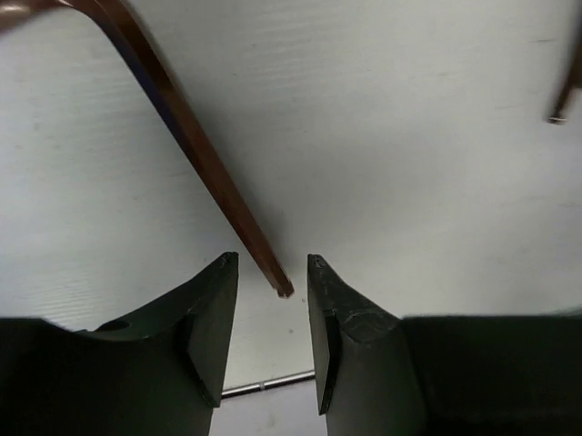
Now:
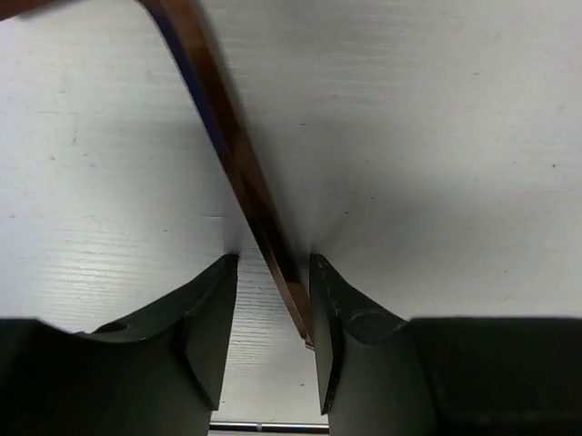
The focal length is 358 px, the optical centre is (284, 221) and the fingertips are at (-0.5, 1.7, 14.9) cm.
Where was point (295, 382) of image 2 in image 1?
[284, 330]
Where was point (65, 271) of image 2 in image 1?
[51, 261]
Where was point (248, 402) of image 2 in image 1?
[247, 361]
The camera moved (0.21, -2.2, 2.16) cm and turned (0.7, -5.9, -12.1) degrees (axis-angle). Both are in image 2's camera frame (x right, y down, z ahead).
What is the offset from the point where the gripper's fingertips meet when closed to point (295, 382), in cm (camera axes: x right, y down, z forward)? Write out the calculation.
Match in image 1: (284, 330)
Lens distortion: small
Corrected for the turn = (284, 330) rotated by (-0.7, 5.9, 12.1) degrees = (297, 336)
Shift in y = 336 − 382 = -46 px
Pixels from centre = 336 − 221 = 115 px
Depth = (focal length × move down − pixels from centre × move ahead) ÷ shift = (358 × (-2.2) − 115 × 2.16) ÷ (-46) = (-787.6 − 248.4) ÷ (-46) = -1036 ÷ (-46) = 22.5 cm
Right of the camera = (x − centre x) × depth ÷ focal length = (295 − 284) × 22.5 ÷ 358 = 0.7 cm
Down from the camera = (y − centre y) × depth ÷ focal length = (382 − 221) × 22.5 ÷ 358 = 10.1 cm
Offset = (right, down, depth) − fingertips = (0.7, 10.1, 22.5) − (-0.5, 1.7, 14.9) = (1.2, 8.4, 7.6) cm
Is that point where the fingertips would close? no
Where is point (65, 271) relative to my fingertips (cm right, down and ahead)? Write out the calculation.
Match in image 1: (51, 261)
Lens distortion: small
Corrected for the turn = (51, 261) rotated by (-0.7, 5.9, 12.1) degrees = (97, 220)
Shift in y = 220 − 271 = -51 px
Pixels from centre = 220 − 221 = -1 px
Depth = (focal length × move down − pixels from centre × move ahead) ÷ shift = (358 × (-2.2) − (-1) × 2.16) ÷ (-51) = (-787.6 − (-2.16)) ÷ (-51) = -785.44 ÷ (-51) = 15.4 cm
Right of the camera = (x − centre x) × depth ÷ focal length = (65 − 284) × 15.4 ÷ 358 = -9.4 cm
Down from the camera = (y − centre y) × depth ÷ focal length = (271 − 221) × 15.4 ÷ 358 = 2.2 cm
Offset = (right, down, depth) − fingertips = (-9.4, 2.2, 15.4) − (-0.5, 1.7, 14.9) = (-8.9, 0.5, 0.5) cm
Is that point where the fingertips would close? no
